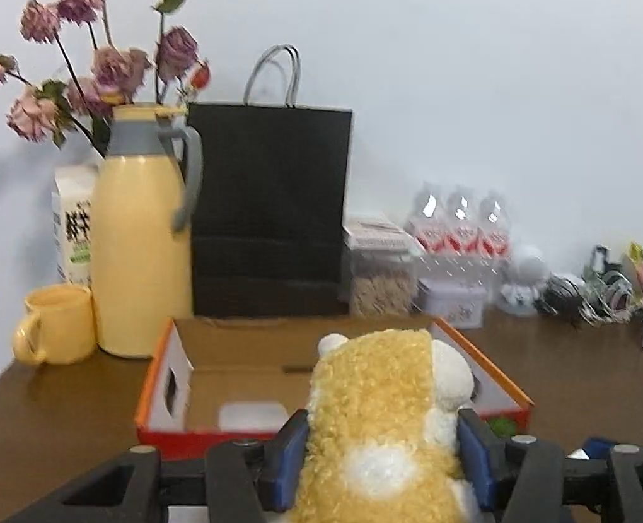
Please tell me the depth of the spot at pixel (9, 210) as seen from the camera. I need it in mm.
746

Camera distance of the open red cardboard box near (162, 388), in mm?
399

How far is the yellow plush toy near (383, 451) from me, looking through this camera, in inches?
5

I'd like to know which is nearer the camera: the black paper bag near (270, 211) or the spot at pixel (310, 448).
spot at pixel (310, 448)

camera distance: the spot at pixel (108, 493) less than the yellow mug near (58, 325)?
yes

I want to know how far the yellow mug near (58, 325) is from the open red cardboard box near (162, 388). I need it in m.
0.22

